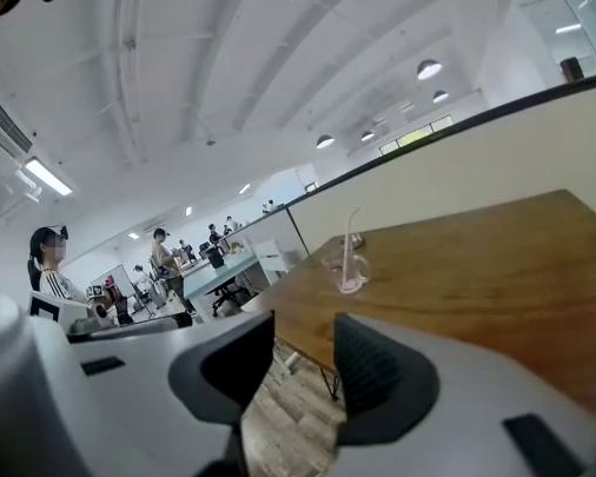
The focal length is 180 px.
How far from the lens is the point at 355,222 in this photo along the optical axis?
841mm

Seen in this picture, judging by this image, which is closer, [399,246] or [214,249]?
[399,246]

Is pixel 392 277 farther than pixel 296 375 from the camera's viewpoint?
No

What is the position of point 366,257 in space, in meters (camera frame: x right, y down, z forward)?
(0.230, 0.065, 0.571)

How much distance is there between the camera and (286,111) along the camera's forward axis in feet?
13.683

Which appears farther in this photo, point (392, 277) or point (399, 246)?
point (399, 246)

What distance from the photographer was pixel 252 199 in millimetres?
5582

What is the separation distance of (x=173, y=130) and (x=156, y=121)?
49.9 cm

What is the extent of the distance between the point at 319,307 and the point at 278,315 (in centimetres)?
13.2

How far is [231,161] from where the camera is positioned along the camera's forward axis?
4.220 metres

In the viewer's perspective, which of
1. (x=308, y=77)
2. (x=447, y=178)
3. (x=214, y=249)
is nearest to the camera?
(x=447, y=178)

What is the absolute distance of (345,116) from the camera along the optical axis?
5.110 meters

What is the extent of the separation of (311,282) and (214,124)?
4.621 meters

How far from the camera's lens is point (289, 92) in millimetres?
3483

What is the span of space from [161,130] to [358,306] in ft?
14.870

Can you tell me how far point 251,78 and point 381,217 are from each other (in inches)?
154.54

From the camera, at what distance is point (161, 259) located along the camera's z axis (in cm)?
250.4

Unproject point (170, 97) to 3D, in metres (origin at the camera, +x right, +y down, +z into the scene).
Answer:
(-2.303, -2.448, 2.188)

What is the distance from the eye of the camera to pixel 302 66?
2.780 meters

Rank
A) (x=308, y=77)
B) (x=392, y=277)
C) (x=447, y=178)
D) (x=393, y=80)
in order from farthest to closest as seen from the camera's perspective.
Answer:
(x=393, y=80)
(x=308, y=77)
(x=447, y=178)
(x=392, y=277)

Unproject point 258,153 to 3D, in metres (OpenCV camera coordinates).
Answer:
(-1.111, -2.344, 4.545)

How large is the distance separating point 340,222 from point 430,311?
686 mm

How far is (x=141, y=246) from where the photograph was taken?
172.75 inches
